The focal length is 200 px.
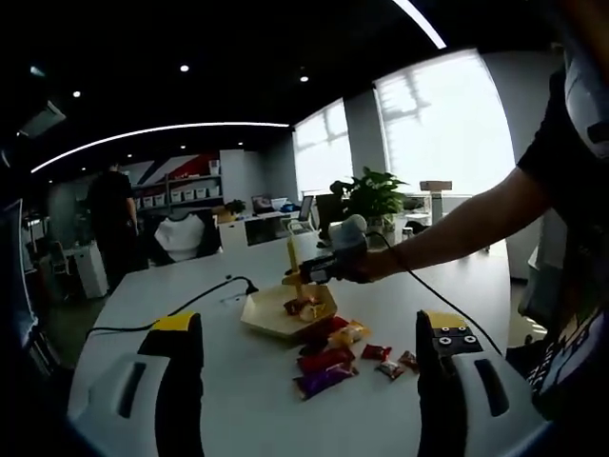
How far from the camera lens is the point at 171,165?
3.927 meters

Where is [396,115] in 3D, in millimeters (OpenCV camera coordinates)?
(1130, -1456, 2171)

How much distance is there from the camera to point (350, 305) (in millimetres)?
426

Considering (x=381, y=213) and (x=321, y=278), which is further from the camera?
(x=381, y=213)

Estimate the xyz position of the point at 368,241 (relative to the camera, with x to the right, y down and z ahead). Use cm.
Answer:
(26.3, 6.8, 87.6)

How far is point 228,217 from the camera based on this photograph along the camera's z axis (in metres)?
2.754

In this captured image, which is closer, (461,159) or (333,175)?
(461,159)

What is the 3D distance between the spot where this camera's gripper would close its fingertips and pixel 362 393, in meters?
0.193

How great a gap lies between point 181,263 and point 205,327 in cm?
66.9

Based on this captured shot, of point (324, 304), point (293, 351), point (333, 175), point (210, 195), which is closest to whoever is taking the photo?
point (293, 351)

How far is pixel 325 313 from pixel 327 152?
338.9cm

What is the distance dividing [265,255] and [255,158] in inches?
189.50

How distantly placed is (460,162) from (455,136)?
298mm

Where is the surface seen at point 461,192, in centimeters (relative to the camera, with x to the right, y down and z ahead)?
(167.0, -37.1, 173.8)

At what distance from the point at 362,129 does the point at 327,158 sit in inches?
37.12

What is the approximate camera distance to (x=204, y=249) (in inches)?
40.03

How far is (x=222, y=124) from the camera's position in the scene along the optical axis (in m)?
2.994

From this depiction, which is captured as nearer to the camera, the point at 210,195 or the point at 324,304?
the point at 324,304

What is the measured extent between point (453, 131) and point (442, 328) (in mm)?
2446

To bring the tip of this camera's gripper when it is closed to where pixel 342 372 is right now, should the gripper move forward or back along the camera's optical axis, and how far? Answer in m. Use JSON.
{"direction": "forward", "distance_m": 0.095}

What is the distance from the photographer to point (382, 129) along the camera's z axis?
2.373 meters

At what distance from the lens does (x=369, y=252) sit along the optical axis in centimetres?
37.7

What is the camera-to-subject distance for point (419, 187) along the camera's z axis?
216.2 centimetres

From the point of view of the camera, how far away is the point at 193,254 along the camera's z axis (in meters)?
0.974

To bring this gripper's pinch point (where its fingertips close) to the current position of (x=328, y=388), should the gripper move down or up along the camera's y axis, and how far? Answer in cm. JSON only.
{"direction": "down", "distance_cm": 17.0}

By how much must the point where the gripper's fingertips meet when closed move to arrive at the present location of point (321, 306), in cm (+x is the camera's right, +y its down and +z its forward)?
(2.6, 12.3, 28.7)

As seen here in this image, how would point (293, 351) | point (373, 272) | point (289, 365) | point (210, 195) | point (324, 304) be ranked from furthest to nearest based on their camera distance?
point (210, 195), point (324, 304), point (373, 272), point (293, 351), point (289, 365)
